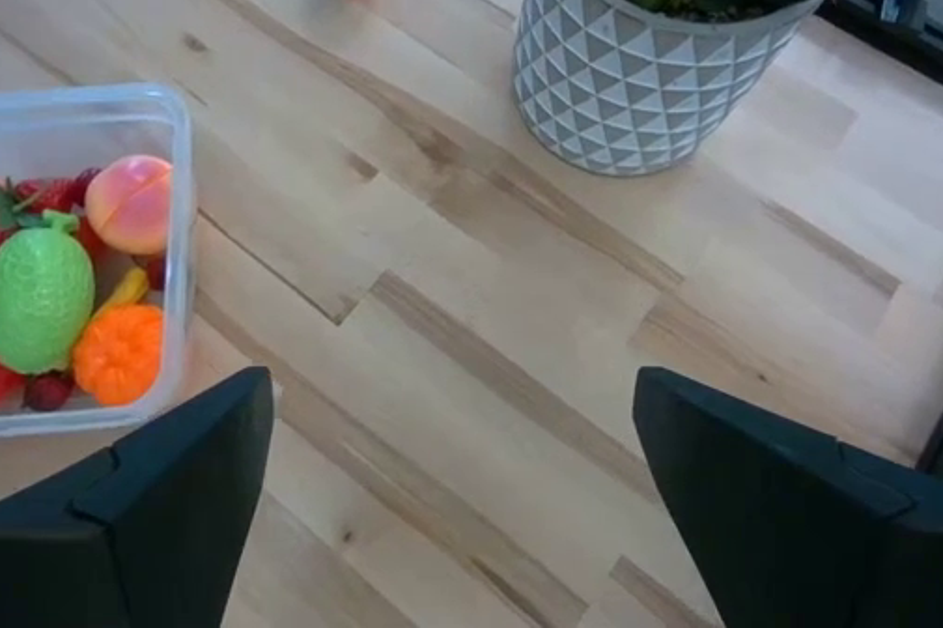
The gap from the gripper tips to the green fruit is around 25.6 centimeters.
Relative to the jaws, the side-to-side position of the red berry at (49, 387) is 19.5 centimeters to the left.
Distance from the fingertips to the potted plant: 21.6 centimeters.
